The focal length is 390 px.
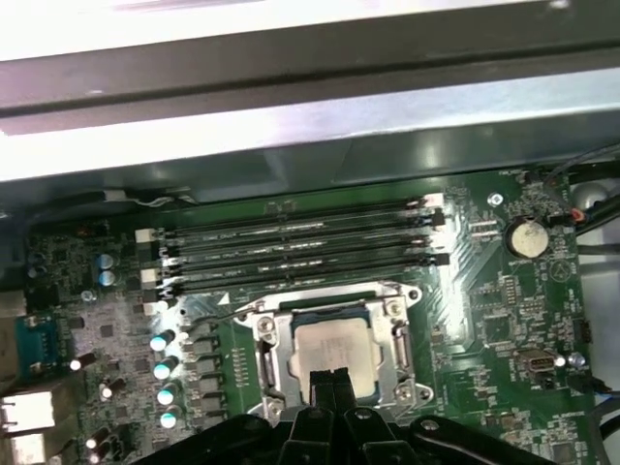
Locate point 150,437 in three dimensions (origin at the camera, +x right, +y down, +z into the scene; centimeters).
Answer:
(-8.6, 11.0, 20.9)

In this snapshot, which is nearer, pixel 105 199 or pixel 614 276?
pixel 105 199

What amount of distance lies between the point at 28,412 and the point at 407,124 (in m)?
0.21

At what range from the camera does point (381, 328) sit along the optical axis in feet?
0.67

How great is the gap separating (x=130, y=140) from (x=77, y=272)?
0.592ft

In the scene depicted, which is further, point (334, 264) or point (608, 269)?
point (608, 269)

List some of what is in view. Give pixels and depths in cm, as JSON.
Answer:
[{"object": "cpu cover", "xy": [272, 355], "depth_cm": 20.3}, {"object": "round coin battery", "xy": [528, 235], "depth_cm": 20.7}]

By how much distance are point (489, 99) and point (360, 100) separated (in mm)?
21

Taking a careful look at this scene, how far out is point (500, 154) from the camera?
167 millimetres

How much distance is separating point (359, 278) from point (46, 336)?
0.558ft

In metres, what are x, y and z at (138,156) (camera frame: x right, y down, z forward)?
(-0.027, -0.013, 0.061)

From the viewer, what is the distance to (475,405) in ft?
0.70

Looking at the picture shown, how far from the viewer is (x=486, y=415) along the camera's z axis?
0.697ft

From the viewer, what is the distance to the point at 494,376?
8.37 inches

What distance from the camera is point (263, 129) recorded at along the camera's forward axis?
0.200 ft

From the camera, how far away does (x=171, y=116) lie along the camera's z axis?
60 mm

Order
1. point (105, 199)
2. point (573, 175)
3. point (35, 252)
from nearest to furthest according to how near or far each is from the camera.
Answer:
point (105, 199)
point (35, 252)
point (573, 175)

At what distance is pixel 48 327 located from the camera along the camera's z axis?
0.20 m
